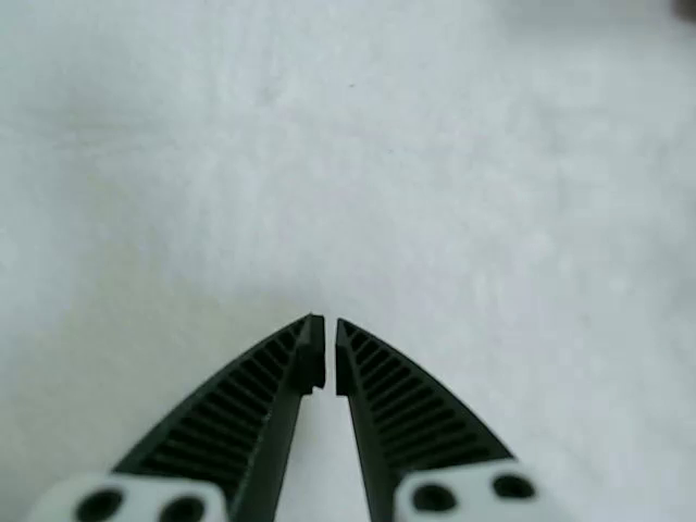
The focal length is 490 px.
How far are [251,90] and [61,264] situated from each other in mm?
91

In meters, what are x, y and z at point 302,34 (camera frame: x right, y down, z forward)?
(-0.017, -0.083, 0.182)

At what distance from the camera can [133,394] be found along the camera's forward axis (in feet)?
0.525

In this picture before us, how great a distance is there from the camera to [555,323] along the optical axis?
5.95 inches

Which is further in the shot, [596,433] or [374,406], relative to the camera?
[596,433]

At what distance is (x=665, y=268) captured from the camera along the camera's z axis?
0.151m

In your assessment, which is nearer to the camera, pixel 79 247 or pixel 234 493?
pixel 234 493

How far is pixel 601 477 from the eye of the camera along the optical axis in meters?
0.141

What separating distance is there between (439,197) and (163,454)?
0.113 meters

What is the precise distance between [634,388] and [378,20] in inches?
5.88

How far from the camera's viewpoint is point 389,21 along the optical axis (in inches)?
7.06

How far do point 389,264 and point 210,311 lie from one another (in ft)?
0.202

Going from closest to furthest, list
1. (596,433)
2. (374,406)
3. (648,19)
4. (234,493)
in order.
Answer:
(234,493) < (374,406) < (596,433) < (648,19)

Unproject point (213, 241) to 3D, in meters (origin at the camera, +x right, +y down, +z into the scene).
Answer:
(-0.046, -0.006, 0.168)

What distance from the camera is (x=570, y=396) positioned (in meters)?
0.146

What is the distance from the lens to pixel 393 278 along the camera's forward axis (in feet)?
0.522

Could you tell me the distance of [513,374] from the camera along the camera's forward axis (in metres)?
0.149

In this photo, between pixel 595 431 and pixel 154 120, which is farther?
pixel 154 120

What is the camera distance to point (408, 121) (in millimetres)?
170

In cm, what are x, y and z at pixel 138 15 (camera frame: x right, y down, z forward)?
(-8.2, -9.5, 19.1)

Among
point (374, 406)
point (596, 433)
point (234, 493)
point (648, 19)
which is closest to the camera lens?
point (234, 493)

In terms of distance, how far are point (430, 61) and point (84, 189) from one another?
13.2cm
